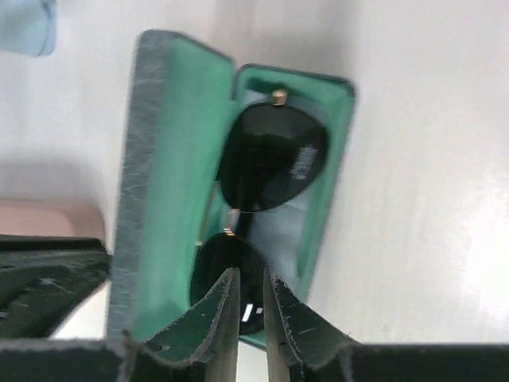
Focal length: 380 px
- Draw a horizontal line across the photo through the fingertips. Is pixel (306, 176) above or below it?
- above
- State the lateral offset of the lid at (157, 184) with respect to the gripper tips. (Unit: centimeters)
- left 4.1 centimeters
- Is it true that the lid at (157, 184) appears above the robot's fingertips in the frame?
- yes
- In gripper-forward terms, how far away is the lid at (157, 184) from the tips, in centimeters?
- roughly 4.2 centimeters
